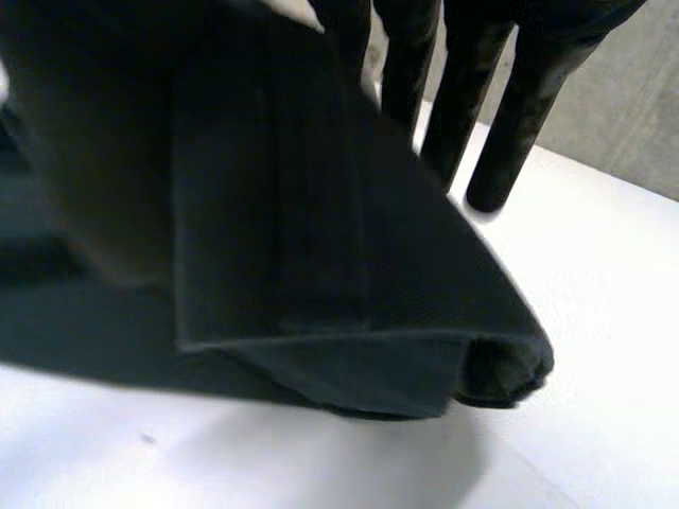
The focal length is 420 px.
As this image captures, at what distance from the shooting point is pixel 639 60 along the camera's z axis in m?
0.55

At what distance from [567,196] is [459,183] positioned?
0.14 meters

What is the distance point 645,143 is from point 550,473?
1.834 feet

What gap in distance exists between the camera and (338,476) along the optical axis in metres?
0.18

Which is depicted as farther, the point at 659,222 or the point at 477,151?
the point at 477,151

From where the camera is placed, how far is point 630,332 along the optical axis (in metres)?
0.30

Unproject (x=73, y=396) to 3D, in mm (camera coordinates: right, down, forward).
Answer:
(-121, 67, 192)

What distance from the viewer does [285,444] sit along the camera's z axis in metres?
0.19

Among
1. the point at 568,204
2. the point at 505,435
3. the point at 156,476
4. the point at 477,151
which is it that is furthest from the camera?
the point at 477,151

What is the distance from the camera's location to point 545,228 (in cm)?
41.3

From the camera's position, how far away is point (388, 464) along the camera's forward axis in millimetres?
189

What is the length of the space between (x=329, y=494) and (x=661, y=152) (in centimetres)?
63.7

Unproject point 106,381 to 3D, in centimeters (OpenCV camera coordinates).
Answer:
(-10.5, 5.9, 18.9)

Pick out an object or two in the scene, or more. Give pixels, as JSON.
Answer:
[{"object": "garment", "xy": [275, 244]}]

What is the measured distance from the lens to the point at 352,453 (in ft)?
0.63

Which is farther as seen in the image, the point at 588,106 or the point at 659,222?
the point at 588,106

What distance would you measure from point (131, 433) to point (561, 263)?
0.34 metres

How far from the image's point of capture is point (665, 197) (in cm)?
56.8
